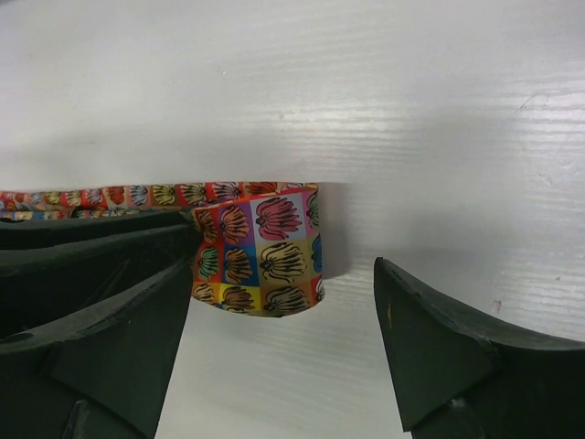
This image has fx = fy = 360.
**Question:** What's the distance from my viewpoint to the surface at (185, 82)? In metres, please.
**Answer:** The depth is 0.202 metres.

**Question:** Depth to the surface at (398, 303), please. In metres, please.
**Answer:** The surface at (398, 303) sits about 0.113 metres away.

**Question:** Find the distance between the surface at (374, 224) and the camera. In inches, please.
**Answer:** Around 6.6 inches.

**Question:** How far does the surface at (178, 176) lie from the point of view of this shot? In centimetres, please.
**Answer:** It's about 21.7 centimetres away.

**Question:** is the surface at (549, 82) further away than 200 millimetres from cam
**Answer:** no

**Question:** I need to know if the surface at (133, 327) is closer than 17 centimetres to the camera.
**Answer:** yes

